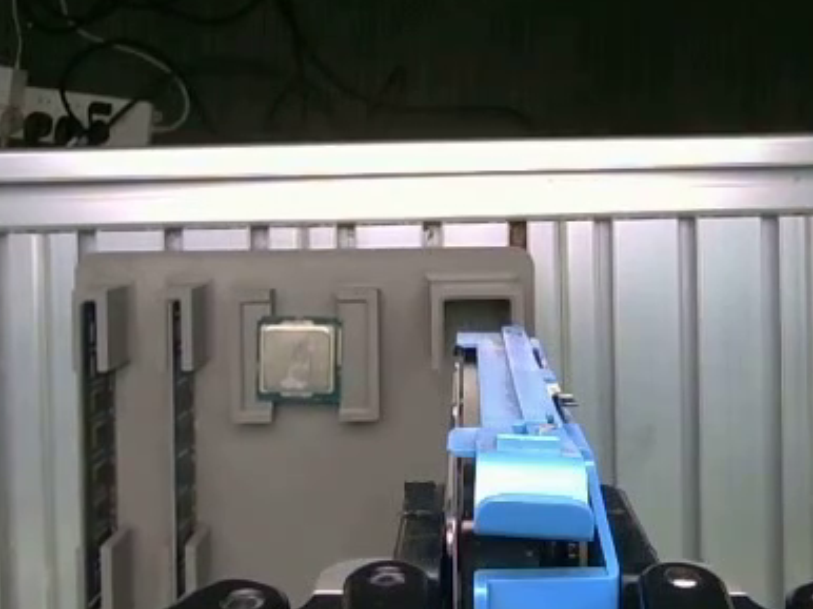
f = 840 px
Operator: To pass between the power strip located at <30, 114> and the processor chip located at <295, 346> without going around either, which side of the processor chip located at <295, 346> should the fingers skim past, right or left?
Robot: Left.
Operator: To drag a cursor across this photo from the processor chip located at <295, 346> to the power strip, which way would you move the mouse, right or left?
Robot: Left.
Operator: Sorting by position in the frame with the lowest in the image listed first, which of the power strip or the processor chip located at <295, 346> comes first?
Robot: The processor chip.
